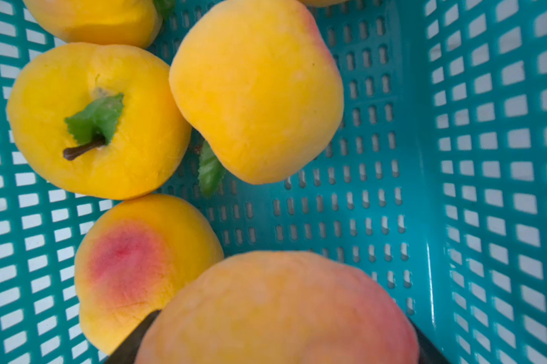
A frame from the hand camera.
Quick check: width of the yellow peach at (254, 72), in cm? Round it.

6cm

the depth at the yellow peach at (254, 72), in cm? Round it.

10cm

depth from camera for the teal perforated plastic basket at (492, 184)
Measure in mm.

115mm

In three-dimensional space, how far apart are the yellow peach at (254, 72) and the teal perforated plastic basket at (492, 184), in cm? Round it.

11cm

